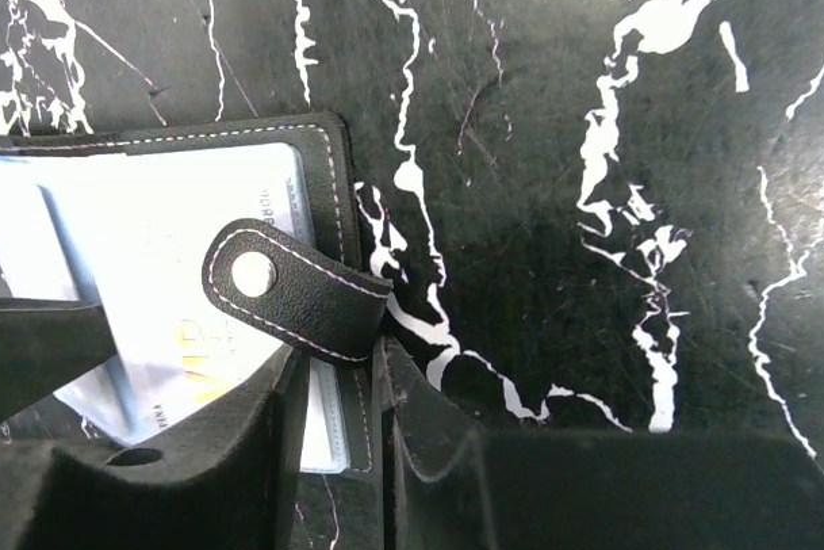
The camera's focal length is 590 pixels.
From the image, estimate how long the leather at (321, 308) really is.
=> ~4.1 centimeters
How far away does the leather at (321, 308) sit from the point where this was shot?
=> ~12.9 centimeters
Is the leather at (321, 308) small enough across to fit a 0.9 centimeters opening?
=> nope
